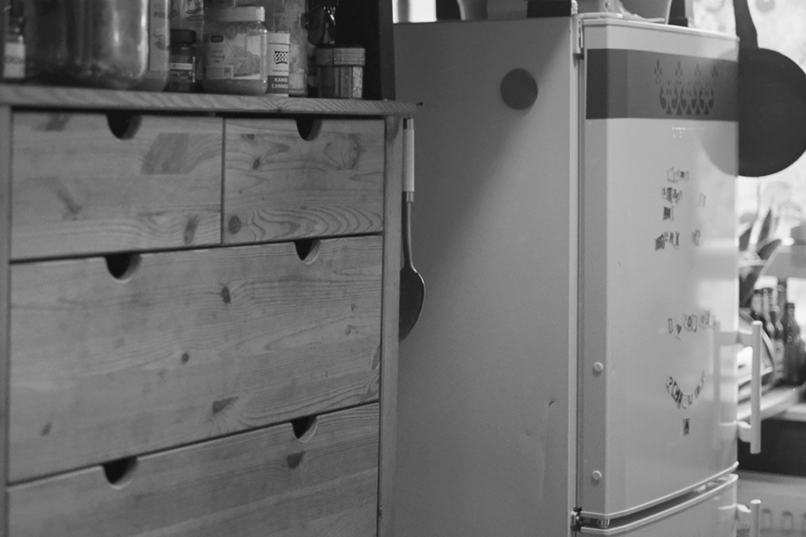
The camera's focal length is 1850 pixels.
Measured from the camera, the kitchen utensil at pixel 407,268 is 2.840m away.
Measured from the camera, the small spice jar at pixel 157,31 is 2.307m away.
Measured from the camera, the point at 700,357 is 3.163m away.
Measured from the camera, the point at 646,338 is 2.998m away.
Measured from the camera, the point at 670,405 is 3.067m away.
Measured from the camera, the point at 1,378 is 2.114m away.
